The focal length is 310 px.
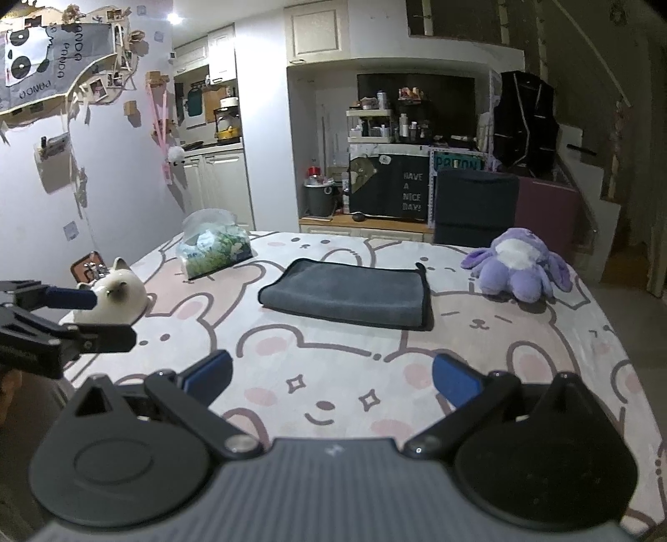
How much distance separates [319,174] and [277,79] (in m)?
0.89

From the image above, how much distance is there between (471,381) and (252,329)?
1.510 feet

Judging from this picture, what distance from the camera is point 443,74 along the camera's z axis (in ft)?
6.34

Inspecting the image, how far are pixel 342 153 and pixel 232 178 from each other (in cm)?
99.3

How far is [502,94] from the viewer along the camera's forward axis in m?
1.51

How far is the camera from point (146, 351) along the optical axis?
0.47 m

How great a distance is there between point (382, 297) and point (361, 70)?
2.34 metres

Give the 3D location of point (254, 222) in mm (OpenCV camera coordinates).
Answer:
(-698, -533, 2648)

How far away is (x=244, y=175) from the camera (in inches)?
96.19

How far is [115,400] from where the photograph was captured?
66mm

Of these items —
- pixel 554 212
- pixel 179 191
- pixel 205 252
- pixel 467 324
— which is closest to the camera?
pixel 467 324

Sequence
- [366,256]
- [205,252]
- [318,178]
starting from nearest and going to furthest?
1. [205,252]
2. [366,256]
3. [318,178]

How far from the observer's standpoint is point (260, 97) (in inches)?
80.28

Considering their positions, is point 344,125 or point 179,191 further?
point 344,125

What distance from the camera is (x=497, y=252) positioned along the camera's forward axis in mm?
621

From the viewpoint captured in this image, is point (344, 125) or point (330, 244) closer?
point (330, 244)

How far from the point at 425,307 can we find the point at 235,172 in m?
2.38

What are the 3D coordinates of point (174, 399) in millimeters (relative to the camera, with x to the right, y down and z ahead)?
(-43, 32, 73)

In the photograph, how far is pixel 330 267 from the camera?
0.67 m

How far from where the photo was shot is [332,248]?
0.78 metres

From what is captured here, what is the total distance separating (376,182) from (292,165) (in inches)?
25.90

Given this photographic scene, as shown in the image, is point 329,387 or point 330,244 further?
point 330,244

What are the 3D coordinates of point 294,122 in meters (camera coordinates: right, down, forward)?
(-0.303, -1.230, 2.145)
